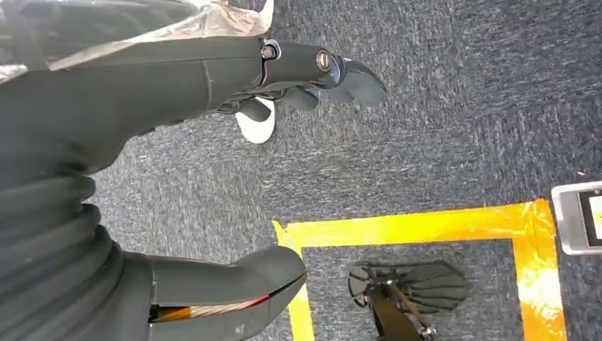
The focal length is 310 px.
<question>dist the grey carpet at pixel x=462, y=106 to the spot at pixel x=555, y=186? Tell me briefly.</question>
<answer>I get 20.3 centimetres.</answer>
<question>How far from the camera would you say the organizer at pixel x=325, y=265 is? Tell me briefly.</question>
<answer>I can't spot any organizer.</answer>
